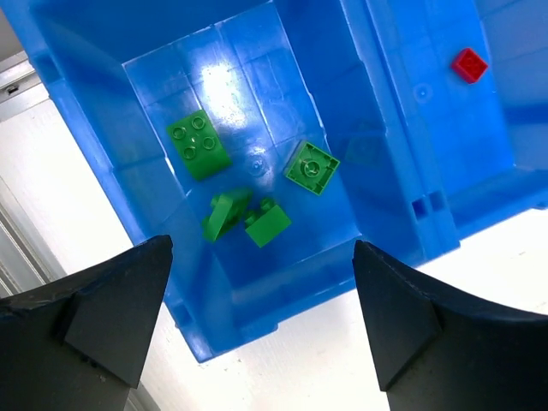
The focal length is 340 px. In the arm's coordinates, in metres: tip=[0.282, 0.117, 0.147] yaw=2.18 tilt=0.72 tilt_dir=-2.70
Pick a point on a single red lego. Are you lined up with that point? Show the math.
Single red lego: pixel (469, 65)
Spot straight below the gripper: (246, 206)
Error right in the picture: about 0.183 m
Error up in the picture: about 0.112 m
Picture right, in the arm's axes = (cos(yaw), sin(yaw)) = (cos(2.18), sin(2.18)) = (-0.572, 0.820)
Picture up, in the arm's axes = (-sin(yaw), cos(yaw)) = (-0.820, -0.572)
Move = error right * picture right + error up * picture up = 0.183 * (-0.572, 0.820) + 0.112 * (-0.820, -0.572) = (-0.197, 0.086) m
Target = tip + move = (0.282, 0.117) + (-0.197, 0.086) = (0.085, 0.203) m
Distance to move = sqrt((-0.197)^2 + 0.086^2) = 0.215 m
Lined up (within 0.02 m)? 0.215 >= 0.02, so no
